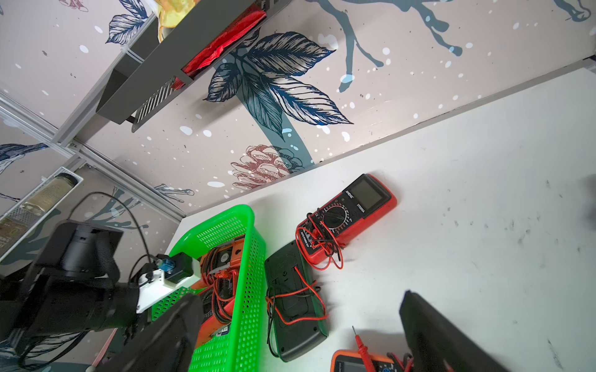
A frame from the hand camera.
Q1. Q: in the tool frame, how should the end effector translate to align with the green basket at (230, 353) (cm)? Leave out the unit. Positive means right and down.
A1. (-9.3, 22.6)

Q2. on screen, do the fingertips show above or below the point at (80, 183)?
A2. below

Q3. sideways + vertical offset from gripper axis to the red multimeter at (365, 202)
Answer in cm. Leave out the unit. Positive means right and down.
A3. (11.7, 10.9)

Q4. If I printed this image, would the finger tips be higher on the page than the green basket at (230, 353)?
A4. yes

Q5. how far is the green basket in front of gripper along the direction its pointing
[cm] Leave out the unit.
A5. 9.2

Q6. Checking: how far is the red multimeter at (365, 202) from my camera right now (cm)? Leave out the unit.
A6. 38.0

